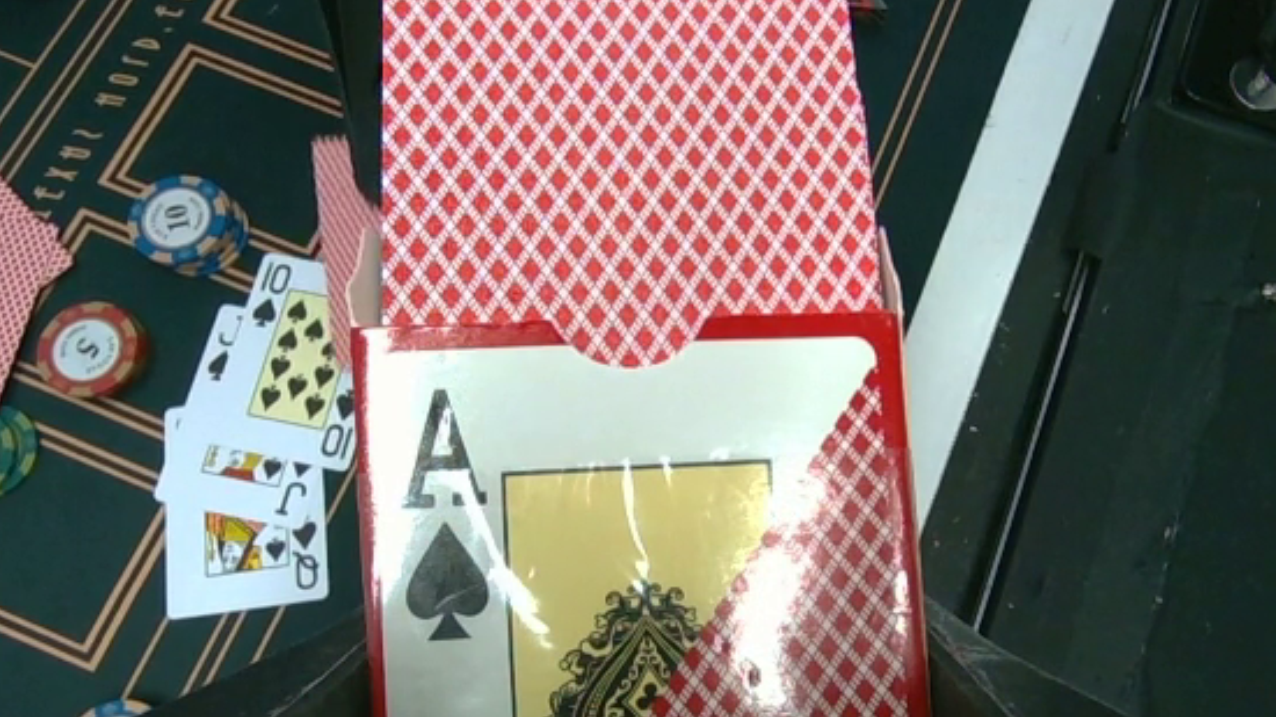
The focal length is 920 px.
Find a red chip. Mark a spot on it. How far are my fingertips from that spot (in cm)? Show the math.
Where the fingertips would meet: pixel (672, 591), depth: about 14.9 cm
Red chip: pixel (91, 346), depth: about 36.6 cm
Ahead = object depth - fingertip depth = 36.6 - 14.9 = 21.7 cm
Right of the fingertips: about -24.3 cm
Down from the fingertips: about -7.4 cm
Straight-line distance = sqrt(ahead^2 + right^2 + down^2) = sqrt(21.7^2 + (-24.3)^2 + (-7.4)^2) = 33.4 cm
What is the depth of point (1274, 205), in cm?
41.9
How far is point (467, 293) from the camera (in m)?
0.108
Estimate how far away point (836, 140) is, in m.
0.120
